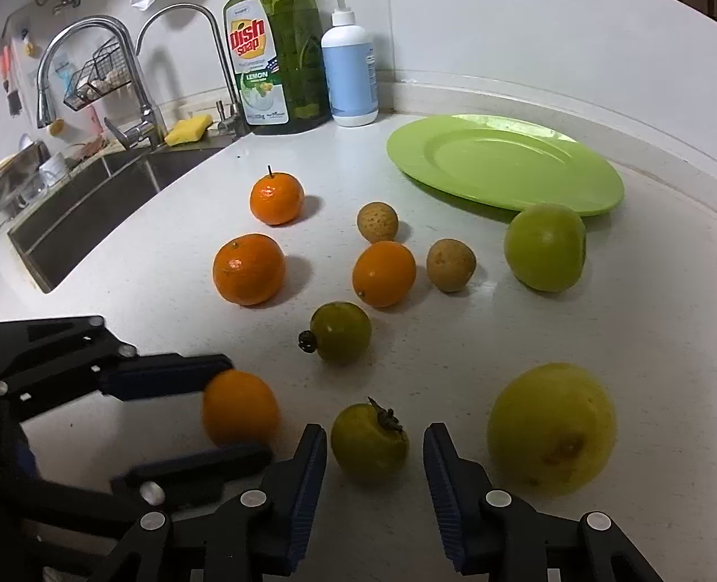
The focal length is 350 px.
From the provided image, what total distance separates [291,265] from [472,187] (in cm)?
14.4

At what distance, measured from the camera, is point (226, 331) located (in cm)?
18.5

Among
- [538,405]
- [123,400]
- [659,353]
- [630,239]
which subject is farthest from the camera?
[630,239]

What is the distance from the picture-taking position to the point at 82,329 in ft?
0.389

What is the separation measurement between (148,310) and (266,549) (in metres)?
0.200

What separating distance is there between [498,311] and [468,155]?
19.7cm

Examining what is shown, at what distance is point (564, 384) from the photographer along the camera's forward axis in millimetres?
92

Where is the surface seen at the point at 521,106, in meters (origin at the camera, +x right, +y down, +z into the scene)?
(0.190, -0.231, 0.344)

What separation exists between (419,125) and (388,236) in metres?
0.196

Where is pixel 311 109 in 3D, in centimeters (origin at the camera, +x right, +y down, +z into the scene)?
(-6.1, -23.6, 40.0)

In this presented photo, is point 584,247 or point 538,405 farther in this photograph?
point 584,247

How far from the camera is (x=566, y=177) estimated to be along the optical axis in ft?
0.876

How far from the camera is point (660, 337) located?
0.146 meters

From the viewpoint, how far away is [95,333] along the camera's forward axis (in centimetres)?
12.4

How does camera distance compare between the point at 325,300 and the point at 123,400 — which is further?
the point at 325,300

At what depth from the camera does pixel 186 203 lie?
31.5 centimetres

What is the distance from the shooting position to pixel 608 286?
0.177m

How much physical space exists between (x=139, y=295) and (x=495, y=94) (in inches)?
17.00

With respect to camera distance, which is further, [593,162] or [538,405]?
[593,162]

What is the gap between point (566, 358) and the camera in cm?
14.7

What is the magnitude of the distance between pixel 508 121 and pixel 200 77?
586 millimetres

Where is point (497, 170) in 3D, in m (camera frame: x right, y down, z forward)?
(0.121, -0.111, 0.280)

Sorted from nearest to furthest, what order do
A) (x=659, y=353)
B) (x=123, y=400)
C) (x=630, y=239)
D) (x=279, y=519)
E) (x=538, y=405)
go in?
(x=279, y=519) → (x=538, y=405) → (x=123, y=400) → (x=659, y=353) → (x=630, y=239)
